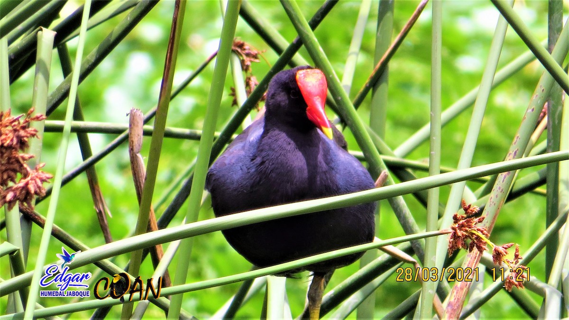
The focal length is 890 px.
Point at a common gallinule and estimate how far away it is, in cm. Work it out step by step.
Pixel: (292, 176)
Opposite edges: (280, 72), (311, 318)
Size in pixels = √((311 - 280)² + (318 - 72)²) = 248 px
Real size ≈ 17.0 cm
Distance from the camera = focal length × real size / size in pixels = 890 × 17.0 / 248 = 61.0 cm
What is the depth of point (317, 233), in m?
0.601
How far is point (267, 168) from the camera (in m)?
0.600
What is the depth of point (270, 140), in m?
0.606
